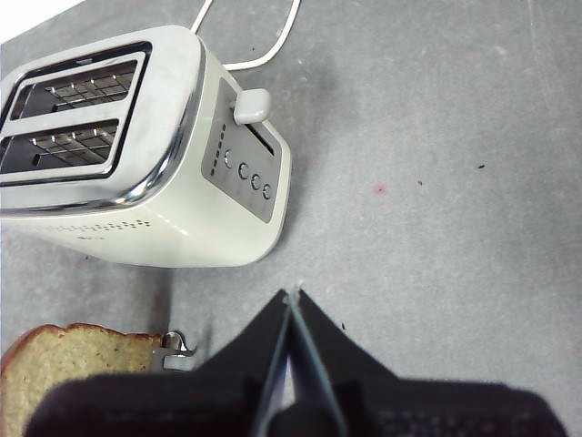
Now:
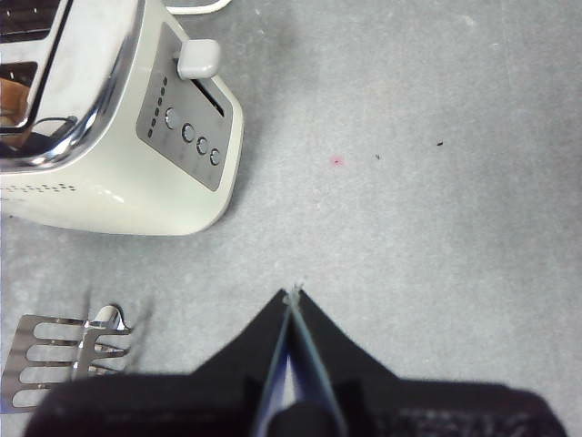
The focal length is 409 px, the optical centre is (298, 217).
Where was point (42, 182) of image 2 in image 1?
[122, 219]
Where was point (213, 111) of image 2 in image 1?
[264, 151]
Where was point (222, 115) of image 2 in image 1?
[272, 154]
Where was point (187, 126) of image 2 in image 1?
[243, 165]
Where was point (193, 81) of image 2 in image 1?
[247, 126]
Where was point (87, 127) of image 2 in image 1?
[161, 170]
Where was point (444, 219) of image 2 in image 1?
[491, 239]
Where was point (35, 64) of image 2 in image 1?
[116, 120]
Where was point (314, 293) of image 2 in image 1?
[365, 316]
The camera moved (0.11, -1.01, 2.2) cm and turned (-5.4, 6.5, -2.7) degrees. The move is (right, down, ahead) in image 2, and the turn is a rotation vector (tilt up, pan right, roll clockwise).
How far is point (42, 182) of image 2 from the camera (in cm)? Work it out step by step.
Match in image 1: (122, 219)
Lens distortion: small
With the camera's turn undone = (122, 219) rotated by (5.4, -6.5, 2.7) degrees = (64, 169)
Shift in x = 64 − 42 = 22 px
Pixels from centre = 64 − 298 = -234 px
Depth = (focal length × move right − pixels from centre × move ahead) / shift = (409 × 0.11 − (-234) × 2.2) / 22 = (44.99 − (-514.8)) / 22 = 559.79 / 22 = 25.4 cm
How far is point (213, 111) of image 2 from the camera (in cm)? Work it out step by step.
Match in image 1: (264, 151)
Lens distortion: small
With the camera's turn undone = (264, 151) rotated by (5.4, -6.5, 2.7) degrees = (220, 107)
Shift in x = 220 − 213 = 7 px, too small to triangulate
Depth ≈ 32.5 cm
